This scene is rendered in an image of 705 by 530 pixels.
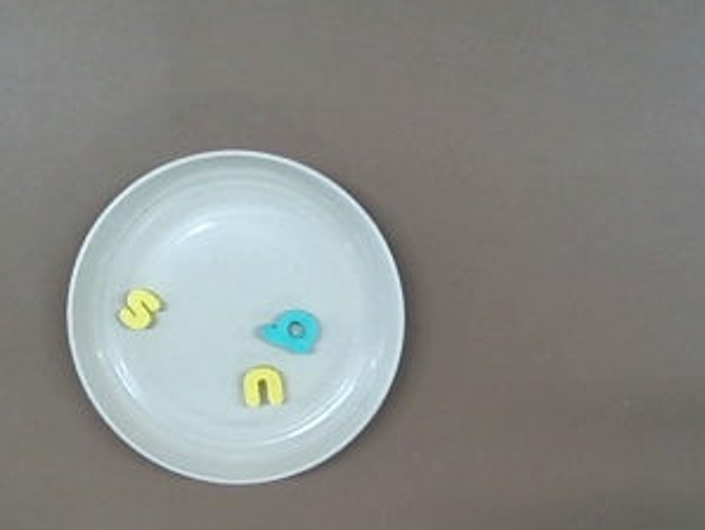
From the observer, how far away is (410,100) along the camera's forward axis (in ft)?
1.807

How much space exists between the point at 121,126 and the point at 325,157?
0.122 m

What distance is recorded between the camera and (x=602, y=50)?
0.551m

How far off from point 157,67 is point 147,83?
0.011m

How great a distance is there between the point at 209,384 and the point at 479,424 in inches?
6.65

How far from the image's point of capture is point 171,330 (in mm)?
553

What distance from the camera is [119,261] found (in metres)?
0.543

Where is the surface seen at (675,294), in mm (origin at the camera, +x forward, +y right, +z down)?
(563, 197, 19)

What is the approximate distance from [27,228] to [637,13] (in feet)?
1.257

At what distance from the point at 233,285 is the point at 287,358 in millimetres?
55

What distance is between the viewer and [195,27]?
1.787 feet

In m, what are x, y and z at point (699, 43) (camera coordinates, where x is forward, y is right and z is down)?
(0.551, 0.202, -0.128)

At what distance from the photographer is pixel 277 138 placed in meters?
0.551

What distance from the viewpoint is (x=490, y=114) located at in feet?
1.812

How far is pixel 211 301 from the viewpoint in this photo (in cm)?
55.2

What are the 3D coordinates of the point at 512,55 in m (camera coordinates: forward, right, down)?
(0.550, 0.093, -0.121)

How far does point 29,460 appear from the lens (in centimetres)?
56.5

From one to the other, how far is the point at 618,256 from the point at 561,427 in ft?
0.362
